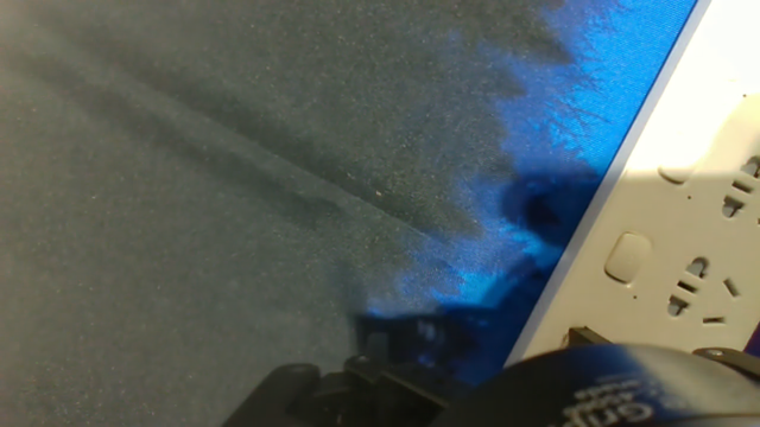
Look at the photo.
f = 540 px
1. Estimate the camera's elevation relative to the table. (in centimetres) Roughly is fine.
24
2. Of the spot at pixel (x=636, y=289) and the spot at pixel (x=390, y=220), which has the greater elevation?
spot at pixel (x=636, y=289)
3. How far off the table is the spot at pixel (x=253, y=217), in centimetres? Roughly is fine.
0
